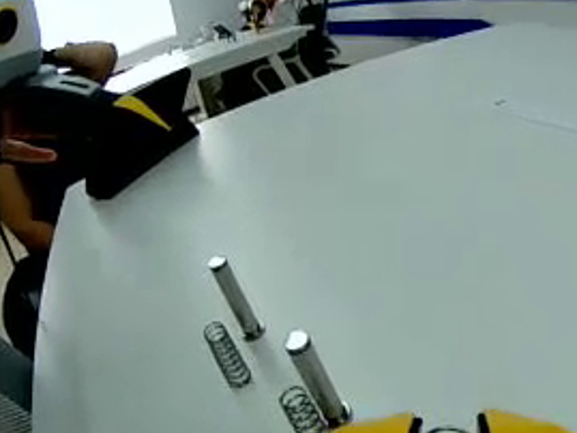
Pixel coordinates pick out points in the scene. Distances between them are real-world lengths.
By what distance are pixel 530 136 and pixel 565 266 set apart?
0.736 feet

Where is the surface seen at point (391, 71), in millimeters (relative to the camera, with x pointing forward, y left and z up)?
(809, -184, 274)

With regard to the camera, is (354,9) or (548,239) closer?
(548,239)

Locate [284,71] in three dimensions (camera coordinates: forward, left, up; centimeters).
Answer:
(225.9, 5.1, 73.1)

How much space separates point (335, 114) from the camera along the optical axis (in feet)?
2.14

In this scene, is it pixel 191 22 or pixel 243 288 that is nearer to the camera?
pixel 243 288

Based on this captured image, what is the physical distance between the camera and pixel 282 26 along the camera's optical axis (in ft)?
8.48

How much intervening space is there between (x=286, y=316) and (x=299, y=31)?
85.07 inches

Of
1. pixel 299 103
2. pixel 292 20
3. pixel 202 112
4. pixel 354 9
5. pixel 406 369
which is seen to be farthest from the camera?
pixel 202 112

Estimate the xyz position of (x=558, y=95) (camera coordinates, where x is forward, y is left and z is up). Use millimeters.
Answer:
(491, -339, 160)

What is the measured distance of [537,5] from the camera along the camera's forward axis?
2.06 metres

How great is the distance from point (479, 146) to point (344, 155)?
0.500ft

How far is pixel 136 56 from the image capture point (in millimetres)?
4238

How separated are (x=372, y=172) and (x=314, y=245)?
0.405 feet

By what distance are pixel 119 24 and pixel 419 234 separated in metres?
4.59

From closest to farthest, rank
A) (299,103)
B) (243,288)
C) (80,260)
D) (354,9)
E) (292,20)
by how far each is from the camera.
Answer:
(243,288) → (80,260) → (299,103) → (292,20) → (354,9)

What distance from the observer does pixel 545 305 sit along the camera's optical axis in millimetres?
221

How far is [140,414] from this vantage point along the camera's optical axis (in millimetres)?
257

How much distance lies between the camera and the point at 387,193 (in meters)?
0.40

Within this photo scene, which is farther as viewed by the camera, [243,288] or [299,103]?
[299,103]

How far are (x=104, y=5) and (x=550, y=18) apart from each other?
3.98m

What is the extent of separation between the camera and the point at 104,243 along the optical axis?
50.8cm

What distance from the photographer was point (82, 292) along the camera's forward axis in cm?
42.2
